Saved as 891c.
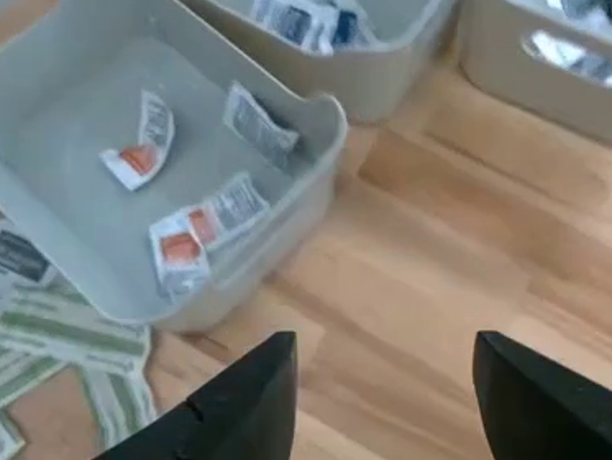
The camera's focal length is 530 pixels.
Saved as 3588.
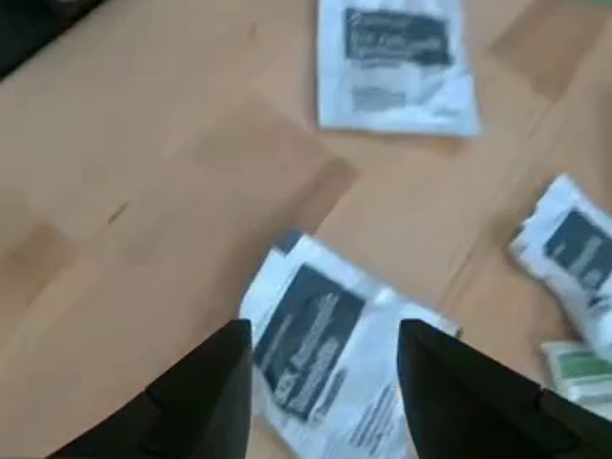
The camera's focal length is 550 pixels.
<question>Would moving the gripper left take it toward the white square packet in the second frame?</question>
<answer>no</answer>
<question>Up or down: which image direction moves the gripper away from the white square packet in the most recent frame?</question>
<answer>down</answer>
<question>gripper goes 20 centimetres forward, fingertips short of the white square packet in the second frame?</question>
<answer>no</answer>
